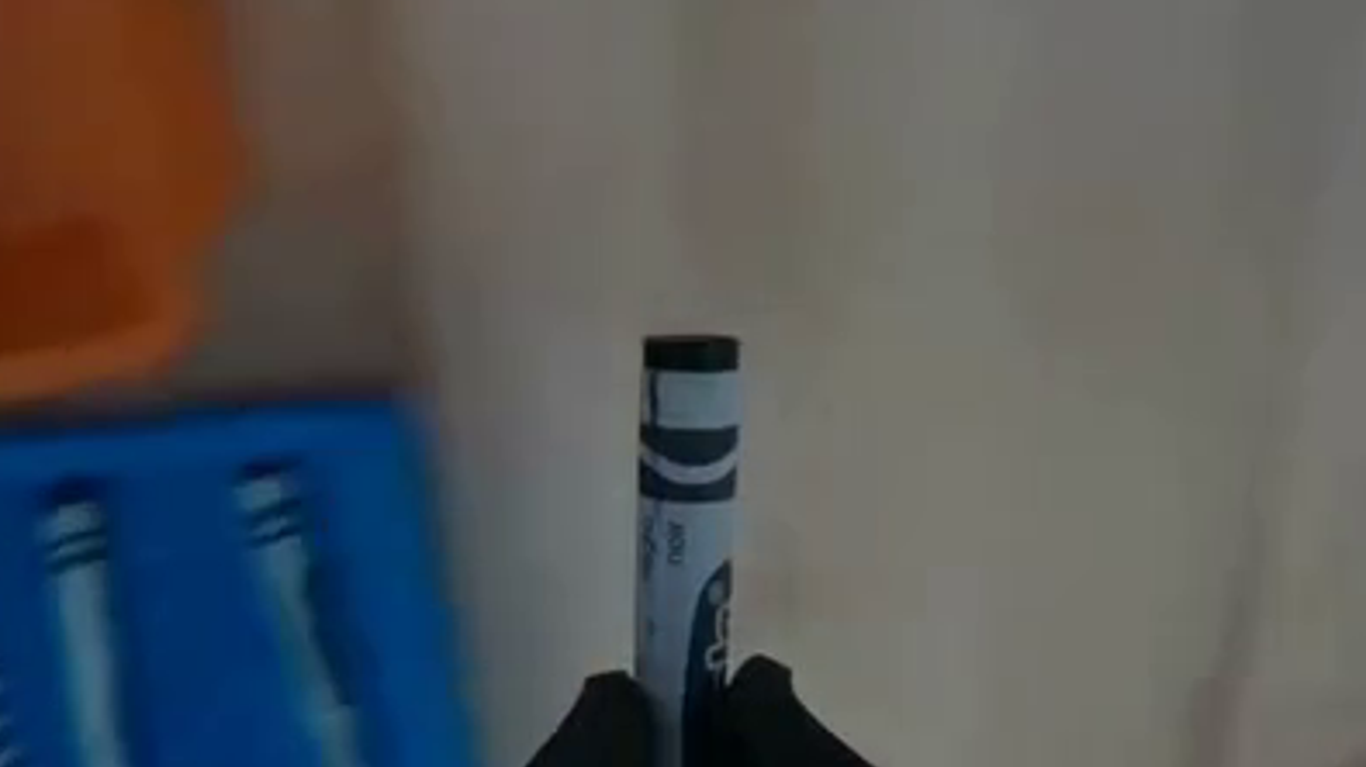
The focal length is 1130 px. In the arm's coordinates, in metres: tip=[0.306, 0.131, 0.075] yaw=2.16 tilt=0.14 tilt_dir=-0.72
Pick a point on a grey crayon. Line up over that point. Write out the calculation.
Grey crayon: at (683, 561)
Where the gripper would land: (695, 450)
Error right in the picture ≈ 0.000 m
Error up in the picture ≈ 0.020 m (as if seen from straight overhead; perspective puts the point's pixel below the landing spot)
Picture right, in the arm's axes = (cos(yaw), sin(yaw)) = (cos(2.16), sin(2.16)) = (-0.556, 0.831)
Picture up, in the arm's axes = (-sin(yaw), cos(yaw)) = (-0.831, -0.556)
Move = error right × picture right + error up × picture up = 0.000 × (-0.556, 0.831) + 0.020 × (-0.831, -0.556) = (-0.017, -0.011) m
Target = tip + move = (0.306, 0.131) + (-0.017, -0.011) = (0.289, 0.120) m
Length of the move = √((-0.017)² + (-0.011)²) = 0.02025 m
Already lined up (within 0.02 m)? 0.02025 ≥ 0.02, so no
